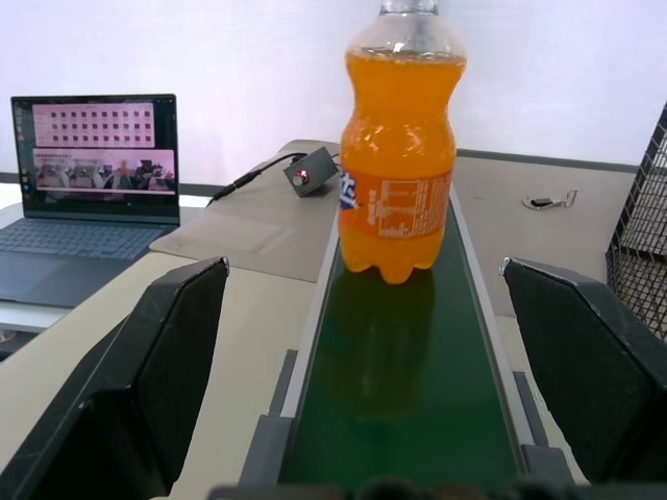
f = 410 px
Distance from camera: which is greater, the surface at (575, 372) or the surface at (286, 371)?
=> surface at (286, 371)
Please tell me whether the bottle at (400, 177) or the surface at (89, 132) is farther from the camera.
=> surface at (89, 132)
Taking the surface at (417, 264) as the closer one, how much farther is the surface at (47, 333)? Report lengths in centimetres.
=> 7
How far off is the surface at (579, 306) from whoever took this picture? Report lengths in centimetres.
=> 7
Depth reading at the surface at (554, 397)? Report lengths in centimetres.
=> 8
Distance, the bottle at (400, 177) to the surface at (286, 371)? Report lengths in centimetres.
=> 11
